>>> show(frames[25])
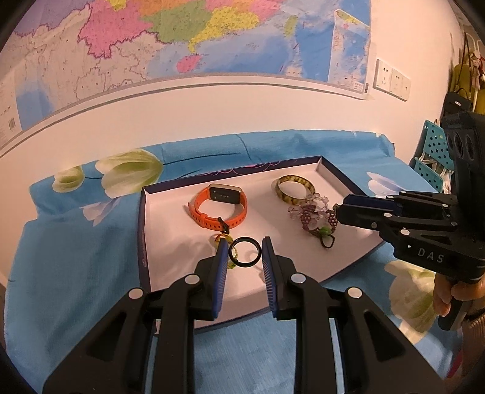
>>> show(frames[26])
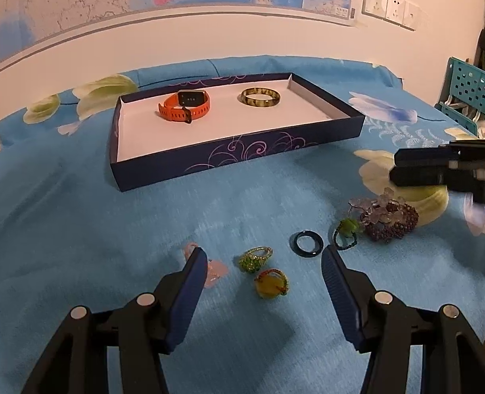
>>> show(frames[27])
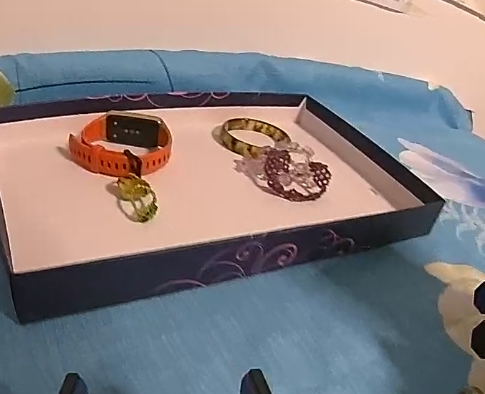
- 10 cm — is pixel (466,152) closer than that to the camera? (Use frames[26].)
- No
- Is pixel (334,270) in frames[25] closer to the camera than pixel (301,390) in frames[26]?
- No
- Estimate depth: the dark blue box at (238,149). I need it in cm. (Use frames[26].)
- Approximately 23.4 cm
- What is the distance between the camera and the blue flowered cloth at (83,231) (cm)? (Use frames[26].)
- Approximately 17.5 cm
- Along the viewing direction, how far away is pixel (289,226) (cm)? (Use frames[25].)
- Approximately 22.8 cm
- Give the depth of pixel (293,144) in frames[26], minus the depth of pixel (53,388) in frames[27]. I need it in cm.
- 10.6 cm
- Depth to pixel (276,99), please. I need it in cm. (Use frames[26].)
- Approximately 34.6 cm
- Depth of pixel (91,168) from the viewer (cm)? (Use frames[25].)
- Approximately 25.0 cm
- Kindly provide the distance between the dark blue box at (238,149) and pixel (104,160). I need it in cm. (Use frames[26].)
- Approximately 15.2 cm
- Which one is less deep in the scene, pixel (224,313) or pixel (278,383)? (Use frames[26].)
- Pixel (278,383)
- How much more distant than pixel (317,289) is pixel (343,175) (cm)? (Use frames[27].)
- Approximately 12.8 cm
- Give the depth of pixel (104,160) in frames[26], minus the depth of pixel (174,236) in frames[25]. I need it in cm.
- 3.5 cm
